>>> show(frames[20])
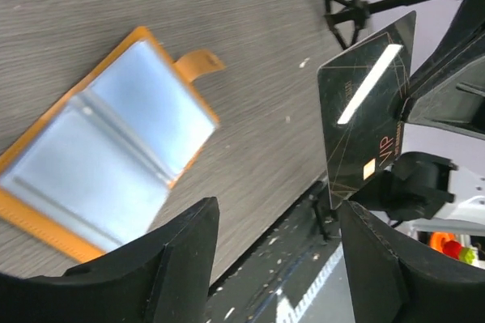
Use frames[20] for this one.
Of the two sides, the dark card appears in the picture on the right.
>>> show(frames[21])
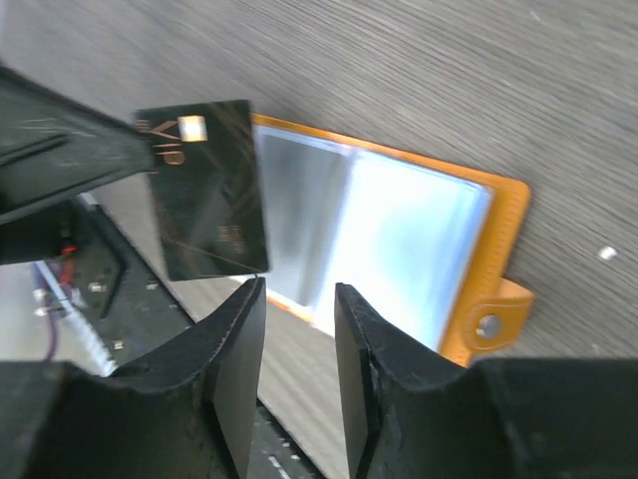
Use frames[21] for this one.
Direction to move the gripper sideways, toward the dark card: left.
